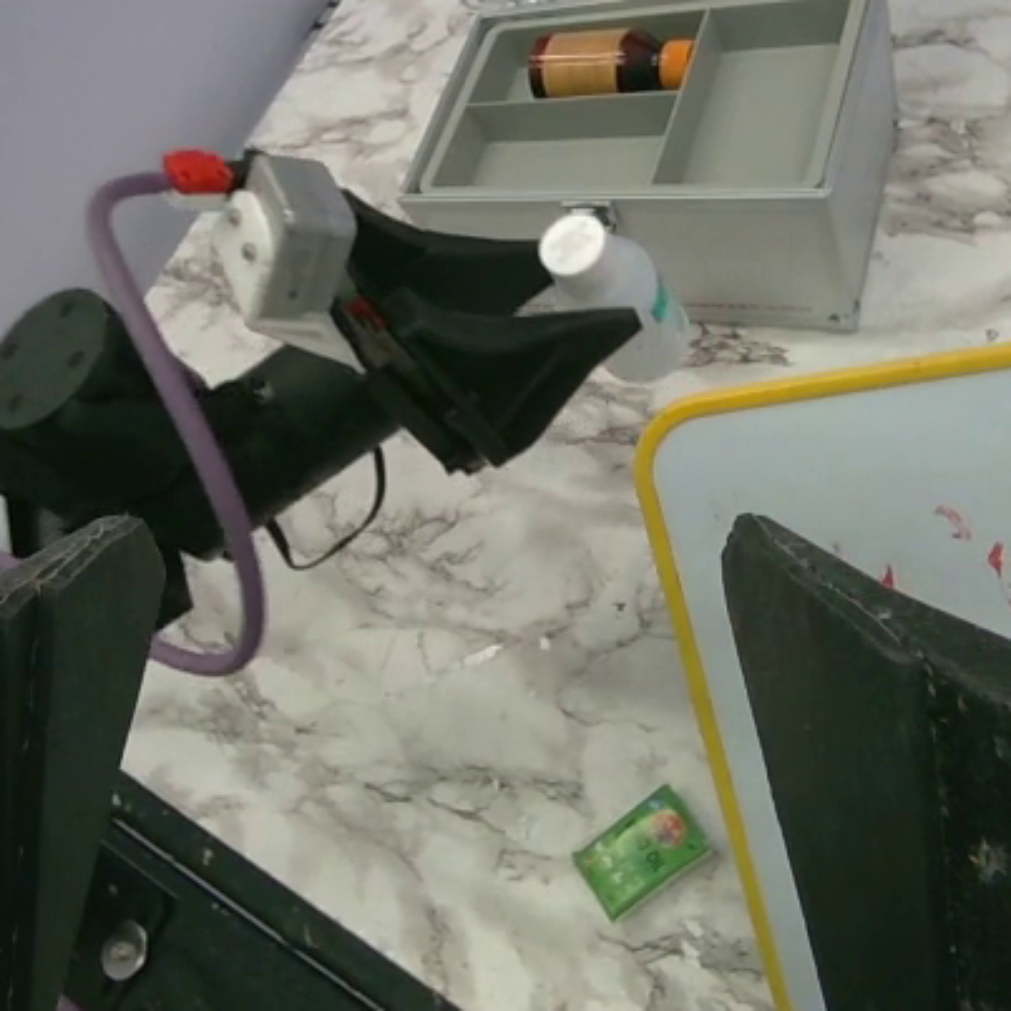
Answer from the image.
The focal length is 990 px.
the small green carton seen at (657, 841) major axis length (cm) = 5.5
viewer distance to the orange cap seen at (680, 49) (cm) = 55.6
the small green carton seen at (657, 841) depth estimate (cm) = 45.0
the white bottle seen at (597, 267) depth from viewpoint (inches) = 15.7
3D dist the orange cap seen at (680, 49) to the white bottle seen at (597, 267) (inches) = 8.9
